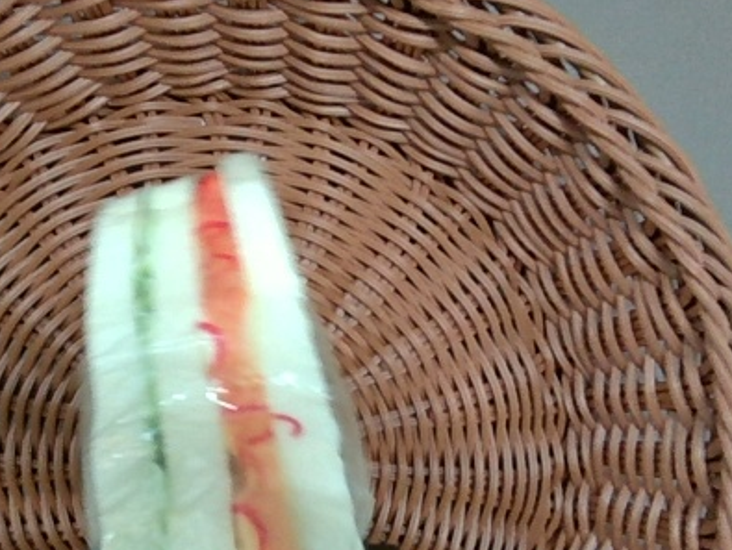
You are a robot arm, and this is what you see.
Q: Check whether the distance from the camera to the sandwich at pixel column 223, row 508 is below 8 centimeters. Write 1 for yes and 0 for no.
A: 0
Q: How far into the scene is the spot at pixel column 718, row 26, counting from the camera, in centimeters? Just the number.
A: 25.3
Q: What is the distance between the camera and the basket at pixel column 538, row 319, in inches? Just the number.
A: 9.0
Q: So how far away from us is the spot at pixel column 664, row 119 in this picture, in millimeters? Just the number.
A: 250
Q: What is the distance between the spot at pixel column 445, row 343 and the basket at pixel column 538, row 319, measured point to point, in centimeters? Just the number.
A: 3.1
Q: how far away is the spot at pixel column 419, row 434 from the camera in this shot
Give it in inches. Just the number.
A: 8.6
